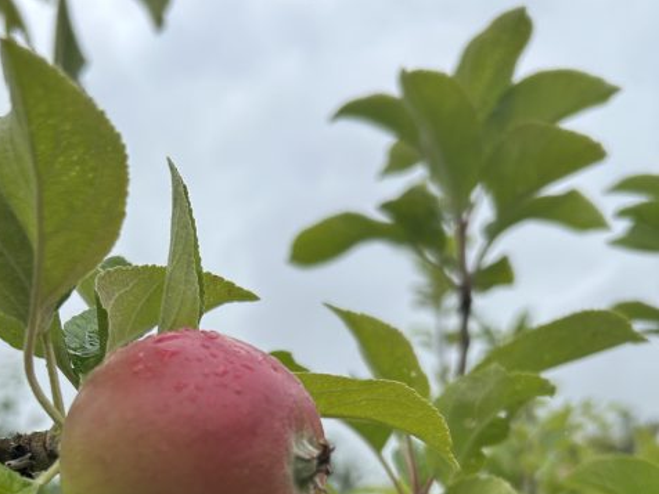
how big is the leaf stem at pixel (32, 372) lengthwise 29 mm
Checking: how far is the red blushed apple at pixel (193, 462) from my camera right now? 316 mm
